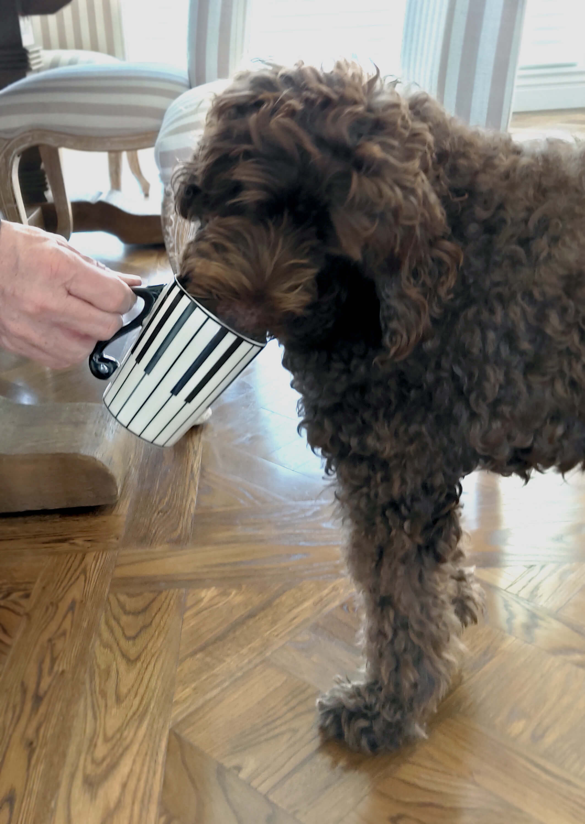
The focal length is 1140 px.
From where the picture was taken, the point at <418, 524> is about 35.5 inches away.
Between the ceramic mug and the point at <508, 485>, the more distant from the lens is the point at <508, 485>.
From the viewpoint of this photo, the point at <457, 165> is 32.8 inches away.
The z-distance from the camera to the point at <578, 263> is 32.3 inches.
